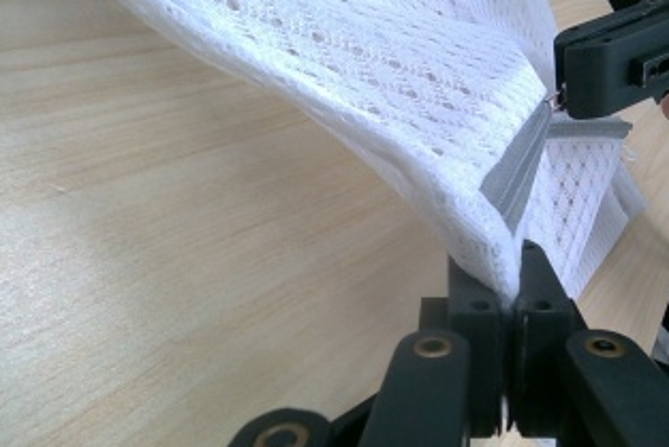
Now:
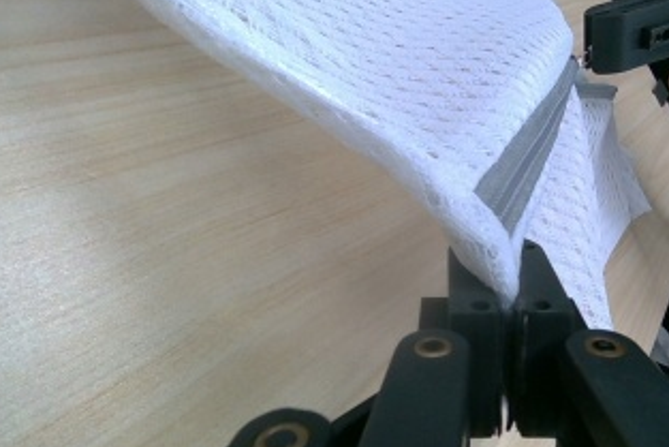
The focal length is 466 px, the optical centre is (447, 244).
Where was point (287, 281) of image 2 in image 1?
[272, 294]
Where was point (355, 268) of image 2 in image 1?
[344, 279]
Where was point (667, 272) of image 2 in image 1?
[665, 273]
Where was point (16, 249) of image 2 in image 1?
out of view
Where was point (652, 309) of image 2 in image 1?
[651, 311]
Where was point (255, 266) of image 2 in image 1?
[237, 280]
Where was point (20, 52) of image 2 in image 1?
out of view
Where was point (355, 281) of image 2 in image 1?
[344, 292]
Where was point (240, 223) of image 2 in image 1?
[221, 235]
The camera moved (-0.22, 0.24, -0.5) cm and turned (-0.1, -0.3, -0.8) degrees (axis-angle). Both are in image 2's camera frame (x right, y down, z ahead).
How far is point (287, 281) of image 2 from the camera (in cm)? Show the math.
Same point in image 1: (272, 294)
Lens distortion: small
With the camera's turn undone = (272, 294) rotated by (0.1, 0.3, 0.8) degrees = (274, 291)
Parallax in x = 274 - 287 = -13 px
Pixels from centre = 274 - 447 = -173 px
Depth = (focal length * move right - pixels from centre * move ahead) / parallax = (466 * (-0.22) - (-173) * (-0.5)) / (-13) = (-102.52 - 86.5) / (-13) = -189.02 / (-13) = 14.5 cm
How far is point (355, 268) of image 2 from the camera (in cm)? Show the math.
Same point in image 1: (344, 279)
Lens distortion: small
With the camera's turn undone = (344, 279) rotated by (0.1, 0.3, 0.8) degrees = (346, 277)
Parallax in x = 346 - 355 = -9 px, too small to triangulate
Depth ≈ 15.7 cm
